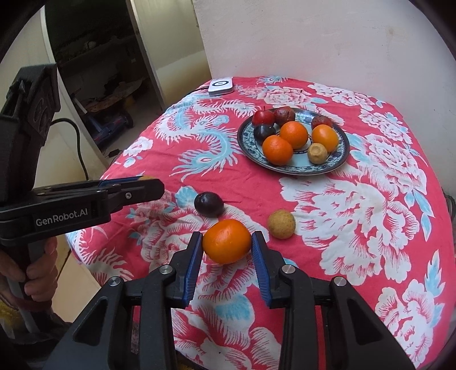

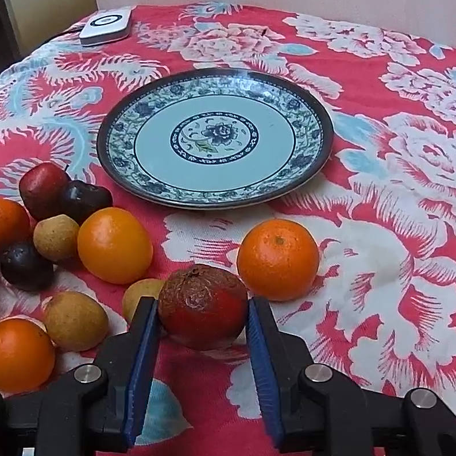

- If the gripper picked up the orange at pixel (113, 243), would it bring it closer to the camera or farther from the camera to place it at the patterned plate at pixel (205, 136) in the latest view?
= farther
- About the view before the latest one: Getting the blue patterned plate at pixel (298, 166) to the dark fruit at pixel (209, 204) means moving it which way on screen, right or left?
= left
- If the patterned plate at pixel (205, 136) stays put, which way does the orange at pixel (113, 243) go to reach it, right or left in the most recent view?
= right
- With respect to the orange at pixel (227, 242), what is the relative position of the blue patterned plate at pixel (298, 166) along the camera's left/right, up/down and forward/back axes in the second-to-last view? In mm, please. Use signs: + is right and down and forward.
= [78, -60, 73]
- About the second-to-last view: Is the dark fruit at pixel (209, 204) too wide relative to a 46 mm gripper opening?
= no
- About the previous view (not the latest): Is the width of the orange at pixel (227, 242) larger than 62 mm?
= no
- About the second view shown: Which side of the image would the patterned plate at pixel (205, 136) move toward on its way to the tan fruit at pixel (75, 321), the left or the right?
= left
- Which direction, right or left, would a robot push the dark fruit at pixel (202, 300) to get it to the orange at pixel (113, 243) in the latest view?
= left
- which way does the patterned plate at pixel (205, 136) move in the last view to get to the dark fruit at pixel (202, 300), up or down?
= down
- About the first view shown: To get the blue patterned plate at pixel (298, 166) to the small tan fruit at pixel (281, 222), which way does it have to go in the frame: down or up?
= down
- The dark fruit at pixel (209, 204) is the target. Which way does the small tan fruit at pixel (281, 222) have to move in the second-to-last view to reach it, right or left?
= left
